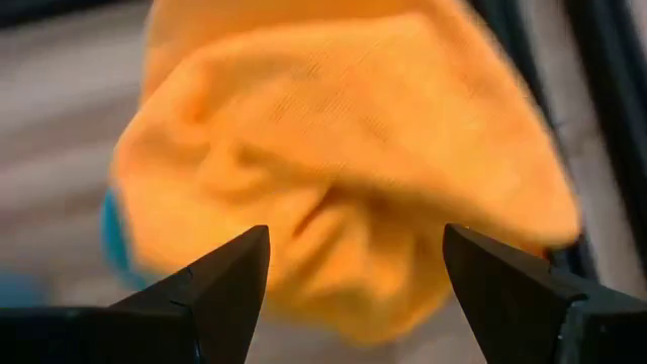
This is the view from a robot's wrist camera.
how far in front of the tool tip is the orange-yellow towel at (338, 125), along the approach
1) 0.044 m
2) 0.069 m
2
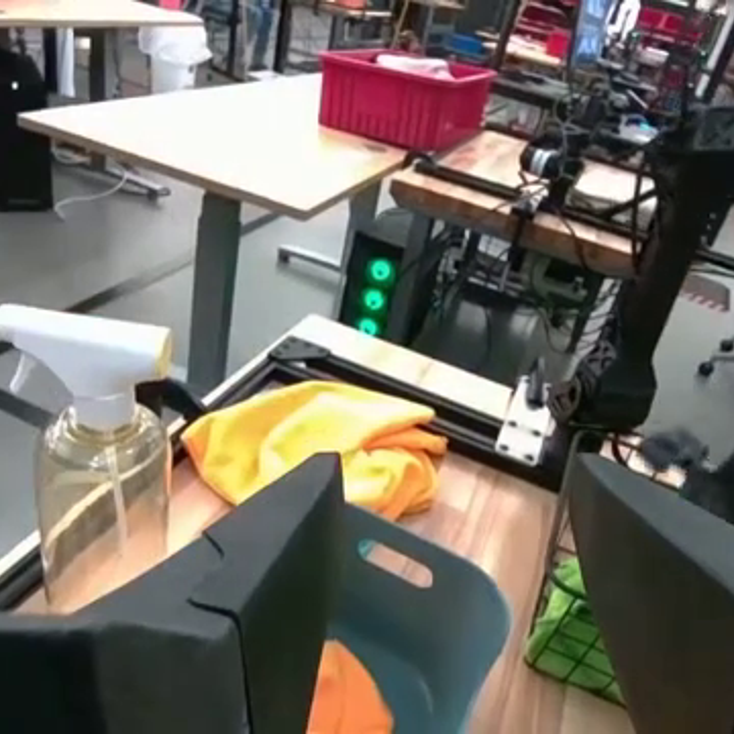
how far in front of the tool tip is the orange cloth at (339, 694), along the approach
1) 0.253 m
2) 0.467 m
1
